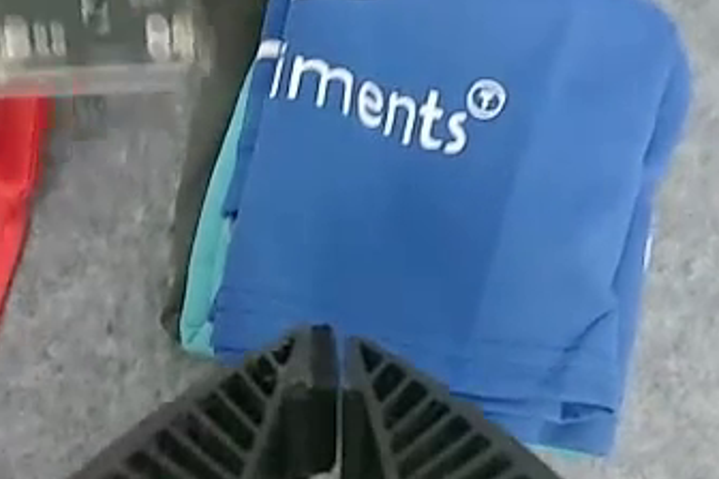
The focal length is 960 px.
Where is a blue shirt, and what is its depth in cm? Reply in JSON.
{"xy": [448, 178], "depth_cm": 29.9}
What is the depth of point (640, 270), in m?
0.323
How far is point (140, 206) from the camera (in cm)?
31.7
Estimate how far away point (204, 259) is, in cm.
30.1
